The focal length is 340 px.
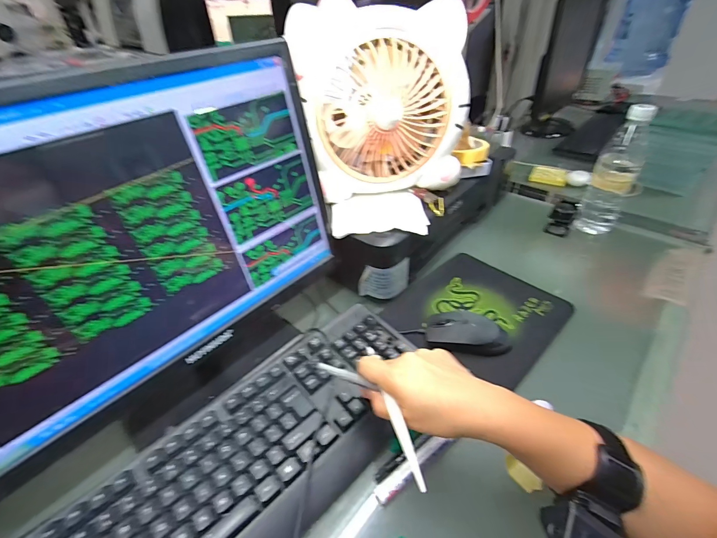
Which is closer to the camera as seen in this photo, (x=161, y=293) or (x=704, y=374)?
(x=161, y=293)

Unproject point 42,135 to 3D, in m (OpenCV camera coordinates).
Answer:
(-0.236, -0.100, 0.251)

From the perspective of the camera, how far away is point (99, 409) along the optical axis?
331 mm

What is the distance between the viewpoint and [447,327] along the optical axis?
0.451 meters

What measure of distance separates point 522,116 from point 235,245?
1.180m

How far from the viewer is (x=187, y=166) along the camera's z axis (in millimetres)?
327

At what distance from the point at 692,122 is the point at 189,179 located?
3.008 ft

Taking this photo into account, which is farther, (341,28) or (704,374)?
(704,374)

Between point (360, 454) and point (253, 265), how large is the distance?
246 millimetres

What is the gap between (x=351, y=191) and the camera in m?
0.528

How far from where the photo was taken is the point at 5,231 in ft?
0.831

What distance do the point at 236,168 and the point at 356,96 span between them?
202 millimetres

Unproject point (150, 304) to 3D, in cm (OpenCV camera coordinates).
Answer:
(-20.9, 3.5, 33.9)

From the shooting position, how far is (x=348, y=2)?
404 mm

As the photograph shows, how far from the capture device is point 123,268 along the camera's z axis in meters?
0.313

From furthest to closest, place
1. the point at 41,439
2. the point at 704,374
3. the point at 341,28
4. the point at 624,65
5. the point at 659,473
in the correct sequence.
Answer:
the point at 624,65, the point at 704,374, the point at 341,28, the point at 41,439, the point at 659,473

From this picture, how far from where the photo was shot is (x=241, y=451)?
1.105ft

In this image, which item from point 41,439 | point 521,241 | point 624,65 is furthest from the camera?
point 624,65

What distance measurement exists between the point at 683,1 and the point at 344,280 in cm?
164.4

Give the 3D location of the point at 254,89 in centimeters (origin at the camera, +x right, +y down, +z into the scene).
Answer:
(-10.9, -18.9, 35.3)

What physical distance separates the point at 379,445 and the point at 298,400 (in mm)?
100

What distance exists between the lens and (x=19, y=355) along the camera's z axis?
0.278 metres

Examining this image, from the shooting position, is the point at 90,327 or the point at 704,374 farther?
the point at 704,374
